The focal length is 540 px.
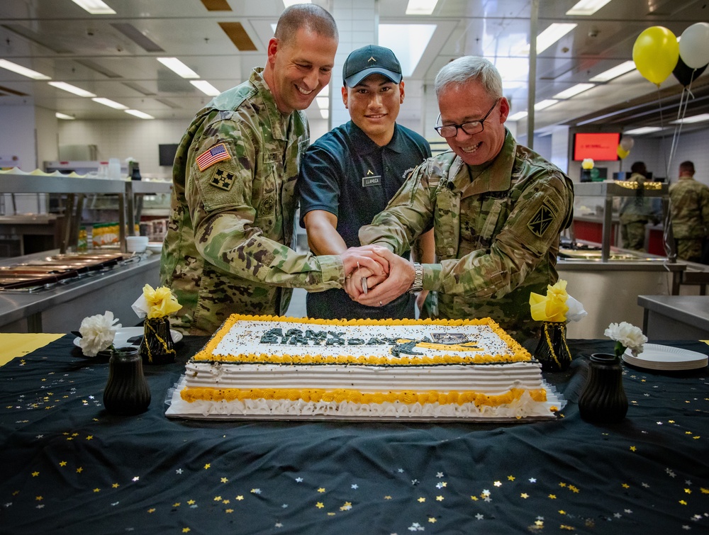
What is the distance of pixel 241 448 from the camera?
1.10 meters

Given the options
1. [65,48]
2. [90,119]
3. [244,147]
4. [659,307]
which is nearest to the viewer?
[244,147]

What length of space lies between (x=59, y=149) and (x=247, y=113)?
50.8ft

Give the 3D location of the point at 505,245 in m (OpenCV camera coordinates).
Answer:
(0.53, -0.08, 1.91)

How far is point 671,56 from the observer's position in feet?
14.5

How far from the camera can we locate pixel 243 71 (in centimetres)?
1000

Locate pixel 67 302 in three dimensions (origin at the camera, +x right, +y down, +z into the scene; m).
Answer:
(-1.64, 0.20, 3.09)

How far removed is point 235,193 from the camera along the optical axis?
181 centimetres

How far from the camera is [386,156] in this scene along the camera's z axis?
7.43 ft

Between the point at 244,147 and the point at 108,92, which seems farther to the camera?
the point at 108,92

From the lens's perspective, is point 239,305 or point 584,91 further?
point 584,91

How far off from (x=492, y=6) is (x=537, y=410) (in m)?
6.15

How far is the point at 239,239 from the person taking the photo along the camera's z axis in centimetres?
178

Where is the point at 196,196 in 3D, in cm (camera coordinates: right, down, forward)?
(-54, -24, 185)

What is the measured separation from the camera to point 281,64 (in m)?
1.99

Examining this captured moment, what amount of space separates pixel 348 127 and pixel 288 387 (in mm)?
1323

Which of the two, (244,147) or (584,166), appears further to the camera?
(584,166)

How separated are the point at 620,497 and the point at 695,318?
71.6 inches

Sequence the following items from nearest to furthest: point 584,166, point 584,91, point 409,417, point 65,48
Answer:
point 409,417 → point 584,166 → point 65,48 → point 584,91

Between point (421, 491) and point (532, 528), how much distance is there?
200 millimetres

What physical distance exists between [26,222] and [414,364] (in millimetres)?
7153

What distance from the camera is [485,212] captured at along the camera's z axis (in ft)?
6.66

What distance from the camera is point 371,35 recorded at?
4.89 m
